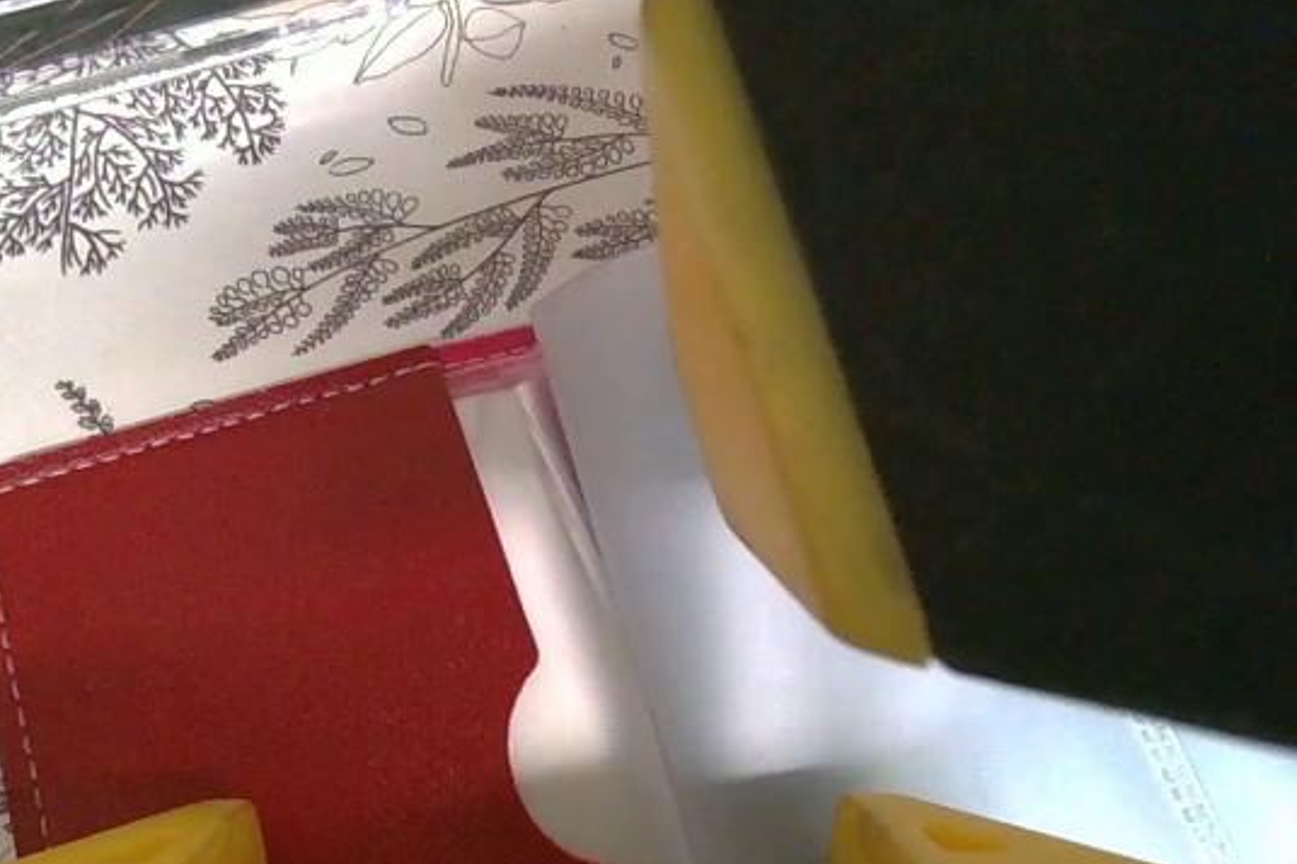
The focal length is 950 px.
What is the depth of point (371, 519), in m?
0.110
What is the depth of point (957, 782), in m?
0.097
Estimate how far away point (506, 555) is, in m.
0.109
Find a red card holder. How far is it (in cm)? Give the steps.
Location: (245, 596)
Endpoints: (10, 815), (509, 717)
Span in the image = √((509 - 10)² + (815 - 717)²) = 509 px
True span ≈ 5.5 cm
Depth = focal length · true span / span in the image = 950 · 5.5 / 509 = 10.3 cm
